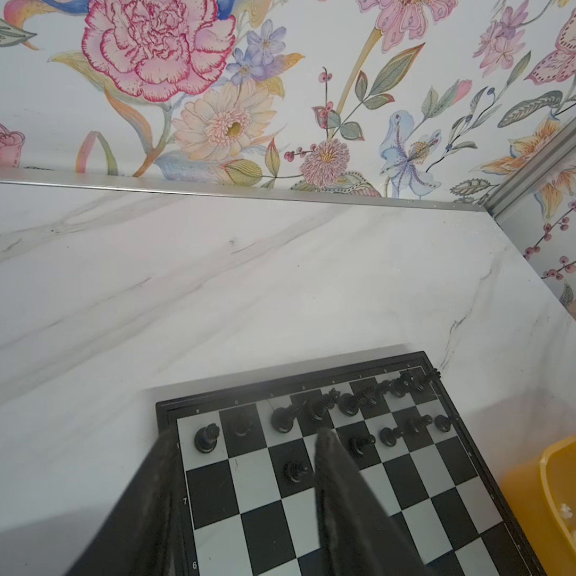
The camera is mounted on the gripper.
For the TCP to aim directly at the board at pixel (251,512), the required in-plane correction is 0 inches to the right and 8 inches down.
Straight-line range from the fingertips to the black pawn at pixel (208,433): 8 inches.
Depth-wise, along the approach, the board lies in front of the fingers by 4 inches.
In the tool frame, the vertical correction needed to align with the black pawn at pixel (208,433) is 6 inches down.
